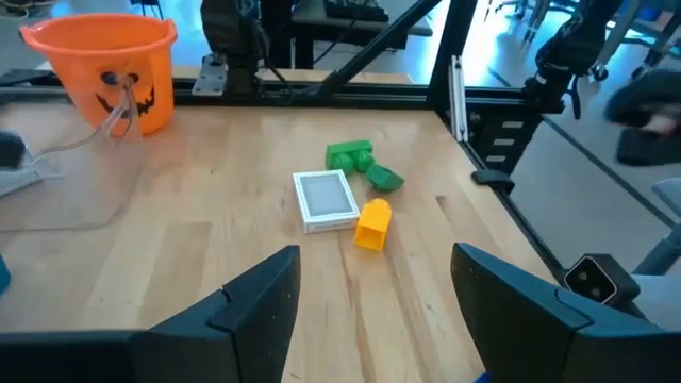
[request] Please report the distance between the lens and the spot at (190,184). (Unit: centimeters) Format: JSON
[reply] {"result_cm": 43.4}
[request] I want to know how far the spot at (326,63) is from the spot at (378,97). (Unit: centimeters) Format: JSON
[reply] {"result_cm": 31.7}
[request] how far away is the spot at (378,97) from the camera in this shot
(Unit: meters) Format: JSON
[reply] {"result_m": 0.649}
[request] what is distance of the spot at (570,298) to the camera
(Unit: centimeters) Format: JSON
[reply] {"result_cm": 6.8}
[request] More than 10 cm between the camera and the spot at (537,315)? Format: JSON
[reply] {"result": false}
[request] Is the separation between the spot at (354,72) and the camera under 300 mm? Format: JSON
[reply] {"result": false}
